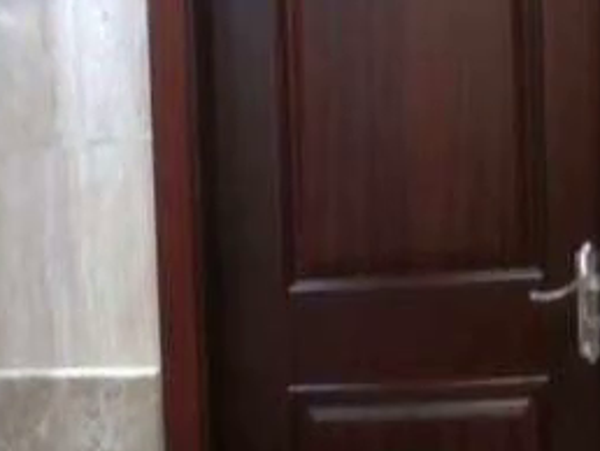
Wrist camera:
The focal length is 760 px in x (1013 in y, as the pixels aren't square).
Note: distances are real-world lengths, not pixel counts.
Measured point to point, the spot at (259, 40) and the spot at (173, 49) are 17cm apart.
Measured point to point, the spot at (487, 428) and the spot at (308, 194) are 43cm apart.
Measured point to point, the spot at (94, 294) and the spot at (47, 317) are 9cm apart.
